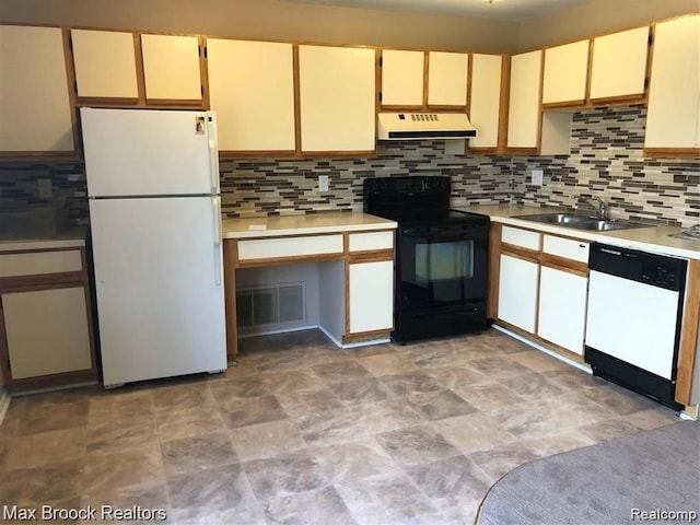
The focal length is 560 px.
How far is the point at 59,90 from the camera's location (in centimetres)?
323

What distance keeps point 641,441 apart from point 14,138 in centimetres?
340

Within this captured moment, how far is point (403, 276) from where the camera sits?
3.86 metres

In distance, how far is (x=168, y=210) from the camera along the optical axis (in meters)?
3.13

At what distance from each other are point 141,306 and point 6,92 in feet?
4.63

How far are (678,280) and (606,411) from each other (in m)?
0.77

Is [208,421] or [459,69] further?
[459,69]

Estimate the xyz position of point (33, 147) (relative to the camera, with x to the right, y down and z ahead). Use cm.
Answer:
(-181, -66, 323)

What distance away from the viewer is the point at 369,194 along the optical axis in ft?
14.0

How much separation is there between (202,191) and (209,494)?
1.62 metres

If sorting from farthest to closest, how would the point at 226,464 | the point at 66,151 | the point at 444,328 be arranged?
the point at 444,328
the point at 66,151
the point at 226,464

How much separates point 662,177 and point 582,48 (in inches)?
38.0

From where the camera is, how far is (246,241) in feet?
11.4

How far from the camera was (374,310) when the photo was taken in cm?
389

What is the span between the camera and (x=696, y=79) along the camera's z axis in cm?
295

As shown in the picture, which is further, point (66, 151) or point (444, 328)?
point (444, 328)

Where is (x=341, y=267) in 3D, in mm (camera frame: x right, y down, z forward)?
(-55, 33, 3811)

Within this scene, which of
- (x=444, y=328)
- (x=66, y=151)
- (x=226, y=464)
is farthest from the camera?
(x=444, y=328)

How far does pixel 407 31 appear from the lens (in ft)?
13.9

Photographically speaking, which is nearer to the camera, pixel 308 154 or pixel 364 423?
pixel 364 423

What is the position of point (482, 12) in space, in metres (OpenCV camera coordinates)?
(1.00, -1.88, 4.24)

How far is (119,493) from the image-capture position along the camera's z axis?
229cm

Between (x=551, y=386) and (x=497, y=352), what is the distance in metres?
0.58
